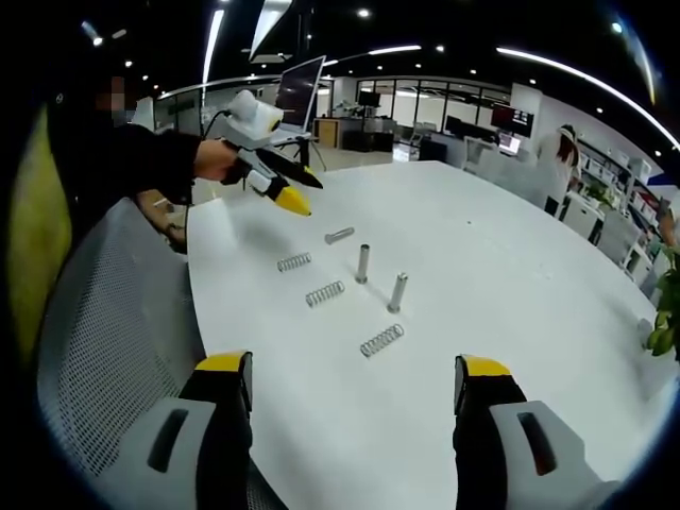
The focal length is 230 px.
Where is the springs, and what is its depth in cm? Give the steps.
Pixel: (326, 294)
Edge pixels: (306, 302), (344, 284)
Size in the image = sqrt((344 - 306)^2 + (302 - 284)^2) = 42 px
Actual size ≈ 5.8 cm
Distance from the camera = focal length * actual size / size in the image = 230 * 5.8 / 42 = 31.8 cm
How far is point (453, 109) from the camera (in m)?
4.63
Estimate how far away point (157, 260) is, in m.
0.25
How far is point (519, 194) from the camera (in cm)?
90.1
